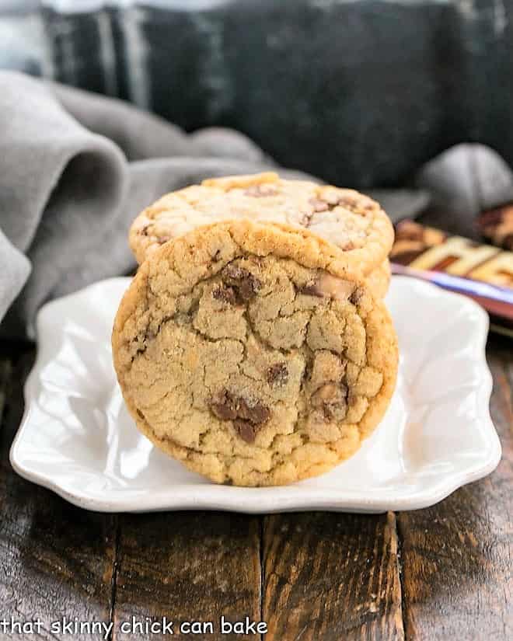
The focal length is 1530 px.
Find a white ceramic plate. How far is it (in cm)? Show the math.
Location: (147, 479)
Edge pixels: (22, 424), (489, 412)
Size in the image = sqrt((489 - 22)^2 + (424 - 412)^2) = 467 px
Physical size: about 14.3 cm
Depth = focal length * physical size / size in the image = 1530 * 14.3 / 467 = 46.9 cm
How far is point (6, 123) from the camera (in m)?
0.538
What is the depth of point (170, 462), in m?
0.460
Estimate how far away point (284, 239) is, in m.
0.427
